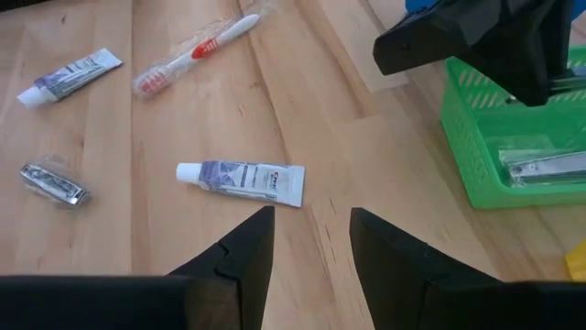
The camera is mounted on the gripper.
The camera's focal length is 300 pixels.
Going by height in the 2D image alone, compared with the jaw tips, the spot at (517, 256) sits lower.
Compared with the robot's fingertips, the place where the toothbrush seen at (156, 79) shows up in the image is higher.
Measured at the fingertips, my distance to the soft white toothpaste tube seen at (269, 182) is 12.9 cm.
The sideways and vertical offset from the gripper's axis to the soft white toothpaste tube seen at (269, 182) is 2.7 cm to the left and 3.9 cm down.
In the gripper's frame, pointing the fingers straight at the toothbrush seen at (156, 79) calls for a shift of 14.8 cm to the left and 3.3 cm up.
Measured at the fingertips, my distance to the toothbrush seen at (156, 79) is 26.5 cm.
